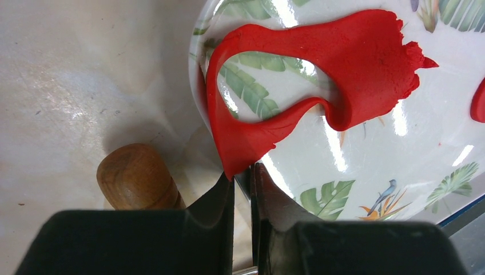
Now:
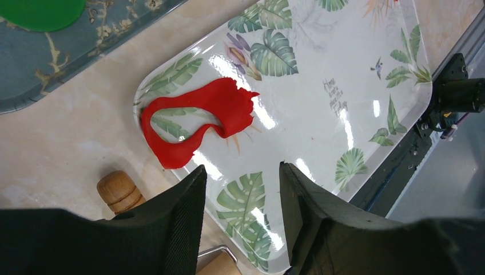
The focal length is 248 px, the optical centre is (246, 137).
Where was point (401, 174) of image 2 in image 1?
out of view
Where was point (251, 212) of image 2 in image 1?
hidden
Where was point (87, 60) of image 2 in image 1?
out of view
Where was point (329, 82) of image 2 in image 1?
out of view
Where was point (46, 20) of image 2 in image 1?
out of view
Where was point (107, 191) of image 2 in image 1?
[116, 193]
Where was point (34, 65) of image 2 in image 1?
out of view
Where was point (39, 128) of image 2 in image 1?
out of view
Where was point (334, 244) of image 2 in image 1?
on the gripper
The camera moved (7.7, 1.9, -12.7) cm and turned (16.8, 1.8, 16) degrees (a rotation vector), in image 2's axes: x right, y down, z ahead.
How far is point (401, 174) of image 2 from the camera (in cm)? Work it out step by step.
Match in image 1: out of view, so can't triangulate
Depth ≈ 46.7 cm
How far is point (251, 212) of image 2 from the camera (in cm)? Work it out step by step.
Match in image 1: hidden, so can't triangulate
Depth ≈ 31.6 cm
